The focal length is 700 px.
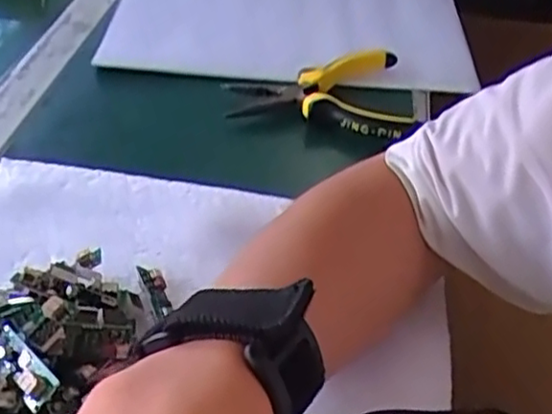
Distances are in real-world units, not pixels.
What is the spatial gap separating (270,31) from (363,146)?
0.26m

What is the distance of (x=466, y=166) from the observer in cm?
30.0

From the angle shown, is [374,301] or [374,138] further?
[374,138]

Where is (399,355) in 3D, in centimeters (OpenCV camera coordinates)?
(5.6, 6.7, 32.1)

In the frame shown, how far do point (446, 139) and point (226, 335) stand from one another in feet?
0.50

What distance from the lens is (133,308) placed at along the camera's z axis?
339mm

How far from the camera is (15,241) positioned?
1.233 feet

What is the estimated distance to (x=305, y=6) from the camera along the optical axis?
2.420 feet

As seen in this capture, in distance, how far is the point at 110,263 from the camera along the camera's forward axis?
37.0 cm

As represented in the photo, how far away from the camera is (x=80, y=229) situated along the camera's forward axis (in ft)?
1.29

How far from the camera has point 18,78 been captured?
548 millimetres

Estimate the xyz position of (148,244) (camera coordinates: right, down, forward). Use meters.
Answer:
(-0.071, 0.021, 0.387)

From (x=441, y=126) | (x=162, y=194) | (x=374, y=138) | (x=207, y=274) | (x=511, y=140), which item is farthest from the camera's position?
(x=374, y=138)

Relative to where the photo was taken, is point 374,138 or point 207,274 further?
point 374,138

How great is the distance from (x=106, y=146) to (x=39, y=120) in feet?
0.19

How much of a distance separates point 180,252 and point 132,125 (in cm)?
17.5

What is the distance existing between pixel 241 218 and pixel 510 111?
0.570 ft

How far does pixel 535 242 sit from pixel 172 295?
6.92 inches

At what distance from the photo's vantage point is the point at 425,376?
1.061ft

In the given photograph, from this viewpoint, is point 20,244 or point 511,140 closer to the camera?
point 511,140

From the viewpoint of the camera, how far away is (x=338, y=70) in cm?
55.5

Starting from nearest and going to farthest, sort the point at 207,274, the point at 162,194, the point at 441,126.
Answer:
the point at 441,126
the point at 207,274
the point at 162,194

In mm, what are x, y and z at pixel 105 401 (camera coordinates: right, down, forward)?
(-47, 54, 192)
